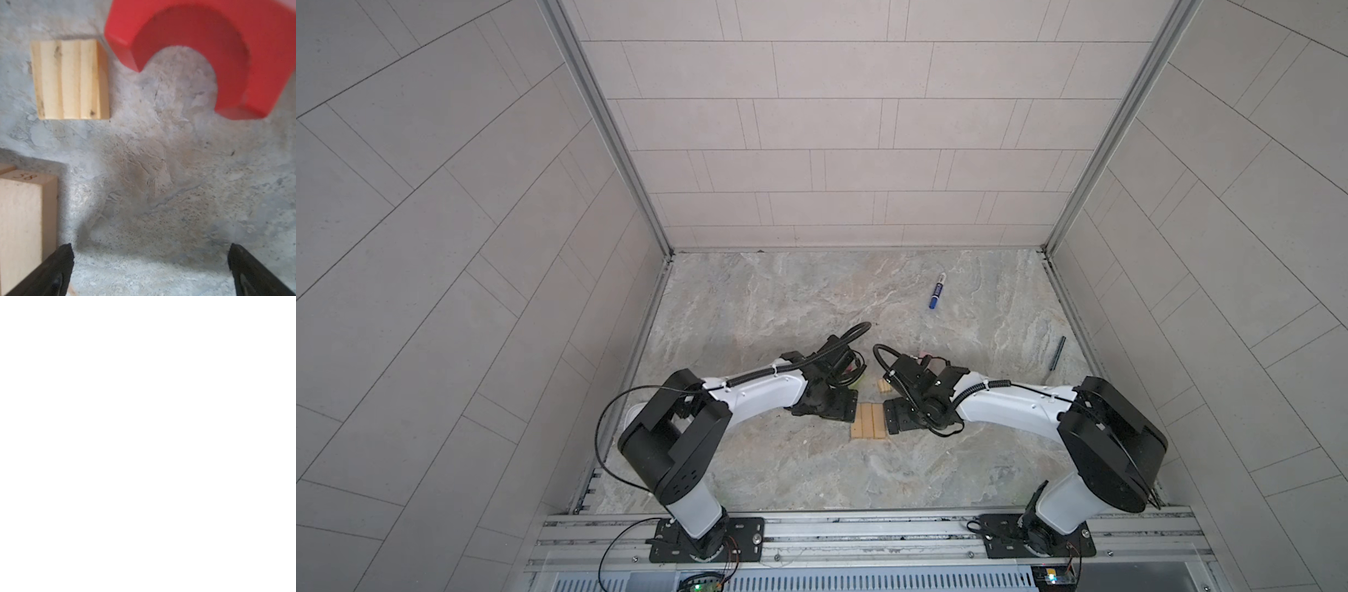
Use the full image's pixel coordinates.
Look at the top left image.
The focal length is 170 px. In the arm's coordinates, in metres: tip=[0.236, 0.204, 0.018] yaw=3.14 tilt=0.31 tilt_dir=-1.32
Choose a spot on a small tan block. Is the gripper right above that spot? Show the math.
Small tan block: pixel (71, 79)
Where the gripper would land: (148, 245)
Offset right in the picture ≈ -0.032 m
Offset up in the picture ≈ 0.085 m
Picture right, in the arm's axes = (cos(yaw), sin(yaw)) = (cos(3.14), sin(3.14)) = (-1.000, 0.002)
Picture up, in the arm's axes = (-sin(yaw), cos(yaw)) = (-0.002, -1.000)
Move = offset right × picture right + offset up × picture up = -0.032 × (-1.000, 0.002) + 0.085 × (-0.002, -1.000) = (0.032, -0.085) m
New position = tip + move = (0.236, 0.204) + (0.032, -0.085) = (0.268, 0.119) m
Length of the move = √(0.032² + (-0.085)²) = 0.091 m
Lined up (within 0.02 m)? 0.091 ≥ 0.02, so no
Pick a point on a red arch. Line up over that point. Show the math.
Red arch: pixel (210, 56)
Where the gripper would land: (148, 245)
Offset right in the picture ≈ 0.028 m
Offset up in the picture ≈ 0.095 m
Picture right, in the arm's axes = (cos(yaw), sin(yaw)) = (cos(3.14), sin(3.14)) = (-1.000, 0.002)
Picture up, in the arm's axes = (-sin(yaw), cos(yaw)) = (-0.002, -1.000)
Move = offset right × picture right + offset up × picture up = 0.028 × (-1.000, 0.002) + 0.095 × (-0.002, -1.000) = (-0.028, -0.095) m
New position = tip + move = (0.236, 0.204) + (-0.028, -0.095) = (0.208, 0.109) m
Length of the move = √((-0.028)² + (-0.095)²) = 0.099 m
Already lined up (within 0.02 m)? 0.099 ≥ 0.02, so no
